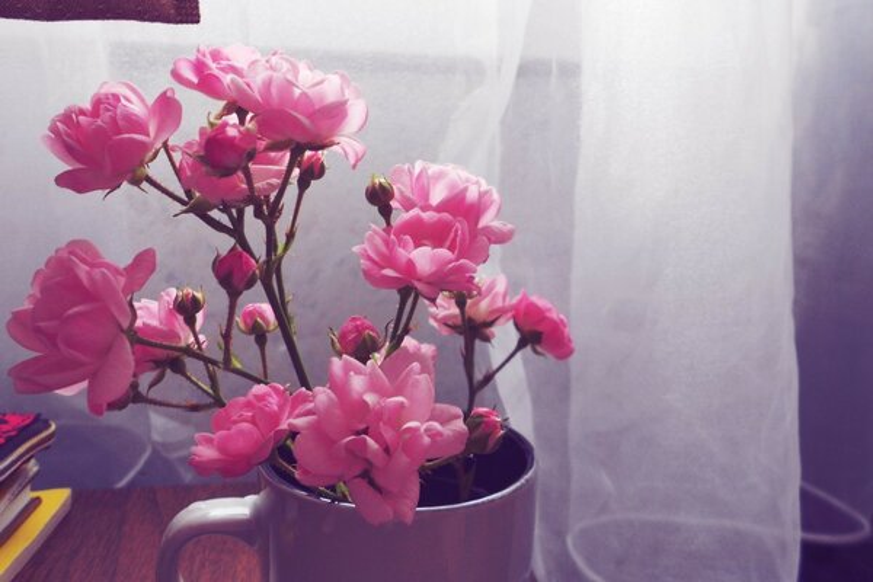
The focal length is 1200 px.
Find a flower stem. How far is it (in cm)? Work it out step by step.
Location: (195, 357)
Edge pixels: (128, 333), (266, 381)
Size in the image = √((266 − 128)² + (381 − 333)²) = 146 px
Physical size ≈ 4.6 cm
Distance = focal length × physical size / size in the image = 1200 × 4.6 / 146 = 37.8 cm
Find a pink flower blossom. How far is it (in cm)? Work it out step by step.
Location: (379, 432)
Edge pixels: (348, 488), (427, 348)
Size in the image = √((427 − 348)² + (488 − 348)²) = 161 px
Physical size ≈ 4.6 cm
Distance = focal length × physical size / size in the image = 1200 × 4.6 / 161 = 34.3 cm
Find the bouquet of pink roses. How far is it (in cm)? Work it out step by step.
Location: (243, 198)
Edge pixels: (47, 146), (501, 421)
Size in the image = √((501 − 47)² + (421 − 146)²) = 531 px
Physical size ≈ 16.0 cm
Distance = focal length × physical size / size in the image = 1200 × 16.0 / 531 = 36.2 cm
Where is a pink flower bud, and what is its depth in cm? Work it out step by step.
Location: (541, 326)
Edge pixels: (517, 297), (569, 355)
Size in the image = √((569 − 517)² + (355 − 297)²) = 78 px
Physical size ≈ 2.7 cm
Distance = focal length × physical size / size in the image = 1200 × 2.7 / 78 = 41.5 cm
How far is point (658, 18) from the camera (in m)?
0.537
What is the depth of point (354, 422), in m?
0.344
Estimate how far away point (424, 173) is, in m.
0.386
